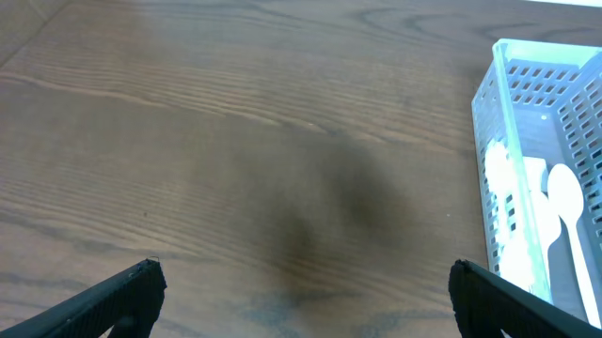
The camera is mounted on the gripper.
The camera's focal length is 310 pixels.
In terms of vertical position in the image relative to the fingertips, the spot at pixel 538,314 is further down.
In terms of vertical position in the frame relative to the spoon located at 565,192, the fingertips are further down.
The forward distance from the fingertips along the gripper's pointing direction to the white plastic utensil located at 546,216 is 7.6 in.
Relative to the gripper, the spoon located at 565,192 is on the right.
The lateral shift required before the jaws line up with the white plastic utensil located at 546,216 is 10.1 in to the right.
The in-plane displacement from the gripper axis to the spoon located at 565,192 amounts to 11.0 in to the right and 3.6 in down.
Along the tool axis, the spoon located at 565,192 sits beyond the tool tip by 8.2 in.
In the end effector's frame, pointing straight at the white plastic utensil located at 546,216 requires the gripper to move down.
